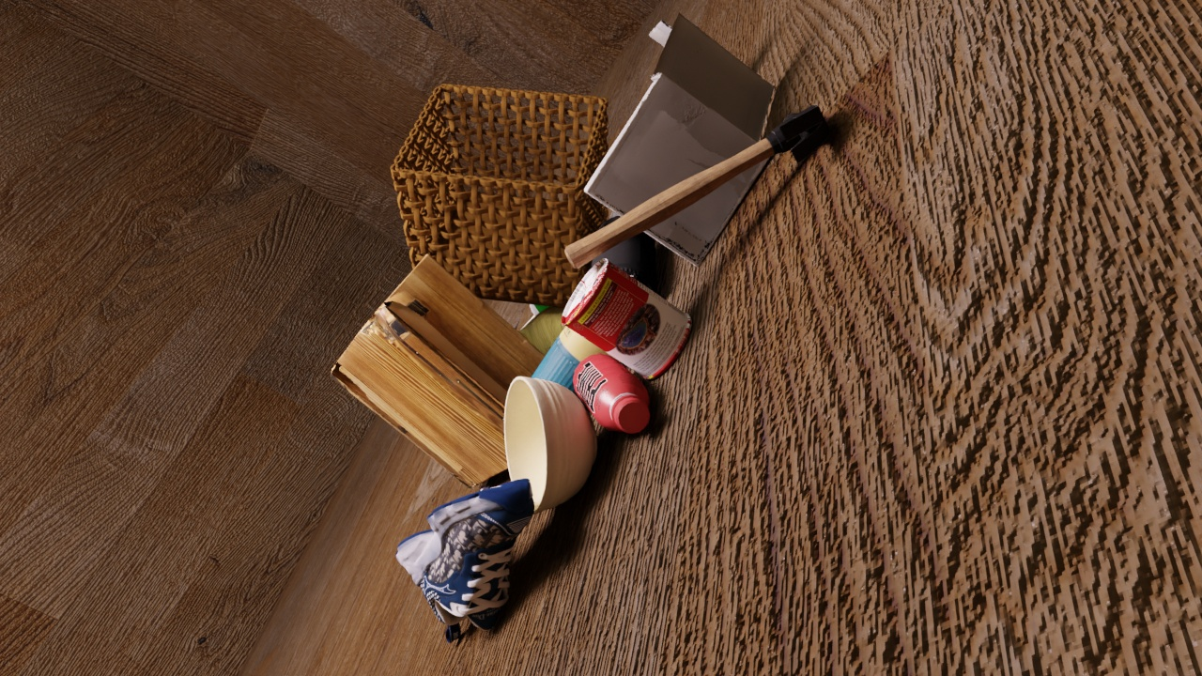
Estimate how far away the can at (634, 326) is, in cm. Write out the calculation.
Edges: (576, 285), (678, 354)
Real size parallel to the image plane ≈ 13.5 cm
Size in the image = √((678 − 576)² + (354 − 285)²) = 123 px
Focal length ≈ 860 px
Depth = focal length × real size ÷ size in the image = 860 × 13.5 ÷ 123 = 94.4 cm
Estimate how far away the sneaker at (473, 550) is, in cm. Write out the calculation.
Edges: (399, 563), (529, 482)
Real size parallel to the image plane ≈ 16.7 cm
Size in the image = √((529 − 399)² + (563 − 482)²) = 153 px
Depth = focal length × real size ÷ size in the image = 860 × 16.7 ÷ 153 = 93.9 cm
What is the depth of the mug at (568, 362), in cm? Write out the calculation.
Edges: (568, 327), (535, 378)
Real size parallel to the image plane ≈ 7.8 cm
Size in the image = √((568 − 535)² + (378 − 327)²) = 61 px
Depth = focal length × real size ÷ size in the image = 860 × 7.8 ÷ 61 = 110.0 cm
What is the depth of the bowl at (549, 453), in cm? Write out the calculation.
Edges: (537, 378), (537, 512)
Real size parallel to the image plane ≈ 14.8 cm
Size in the image = 512 − 378 = 134 px
Depth = focal length × real size ÷ size in the image = 860 × 14.8 ÷ 134 = 95.0 cm
